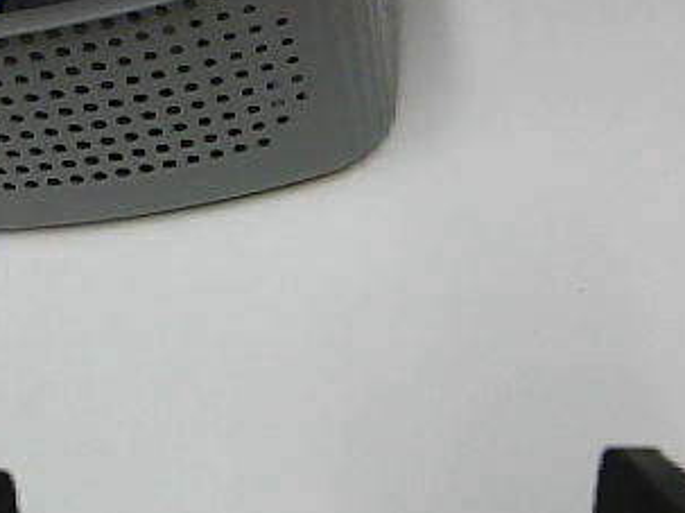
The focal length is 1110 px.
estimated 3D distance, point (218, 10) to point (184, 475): 17.4 cm
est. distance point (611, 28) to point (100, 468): 30.4 cm
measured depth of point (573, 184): 47.5 cm
